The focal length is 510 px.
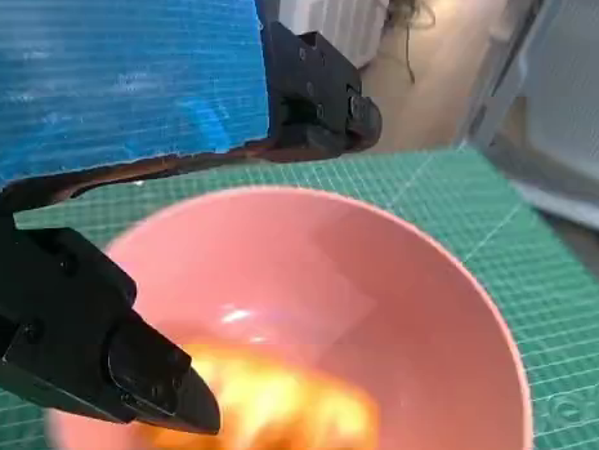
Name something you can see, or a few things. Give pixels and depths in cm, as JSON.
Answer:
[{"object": "bowl", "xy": [427, 322], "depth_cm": 28.2}]

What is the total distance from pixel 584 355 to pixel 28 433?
352mm

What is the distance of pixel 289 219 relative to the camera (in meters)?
0.299

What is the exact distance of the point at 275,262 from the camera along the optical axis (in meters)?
0.307

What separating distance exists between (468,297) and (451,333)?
0.070 ft

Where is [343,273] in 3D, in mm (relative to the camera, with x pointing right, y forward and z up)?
(26, 310, -30)

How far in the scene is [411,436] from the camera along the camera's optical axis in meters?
0.256

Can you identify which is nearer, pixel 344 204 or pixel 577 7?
pixel 344 204

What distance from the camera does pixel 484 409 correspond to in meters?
0.231

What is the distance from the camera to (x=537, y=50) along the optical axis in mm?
1006

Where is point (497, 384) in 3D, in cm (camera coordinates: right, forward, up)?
(8.9, 23.2, -7.2)

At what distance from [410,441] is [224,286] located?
12.9 cm

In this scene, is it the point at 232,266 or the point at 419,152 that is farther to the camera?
the point at 419,152

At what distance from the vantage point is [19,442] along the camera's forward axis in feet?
0.842

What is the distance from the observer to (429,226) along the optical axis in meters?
0.429

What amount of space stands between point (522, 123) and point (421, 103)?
2.144 feet

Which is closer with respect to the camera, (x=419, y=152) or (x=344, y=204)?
(x=344, y=204)

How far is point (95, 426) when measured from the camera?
0.621 ft
